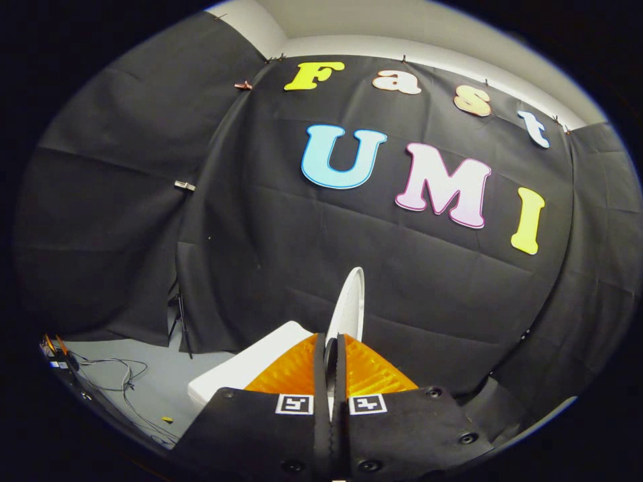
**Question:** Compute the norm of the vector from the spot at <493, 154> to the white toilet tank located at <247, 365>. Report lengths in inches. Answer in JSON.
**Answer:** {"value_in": 45.8}

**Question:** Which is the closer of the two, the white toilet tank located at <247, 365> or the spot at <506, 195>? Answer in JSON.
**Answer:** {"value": "white toilet tank located at <247, 365>"}

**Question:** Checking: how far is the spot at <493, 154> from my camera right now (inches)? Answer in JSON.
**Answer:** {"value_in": 26.2}

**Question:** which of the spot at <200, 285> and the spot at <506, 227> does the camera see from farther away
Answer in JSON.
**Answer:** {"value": "spot at <200, 285>"}

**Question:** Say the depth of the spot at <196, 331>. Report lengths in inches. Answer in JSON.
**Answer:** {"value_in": 40.1}

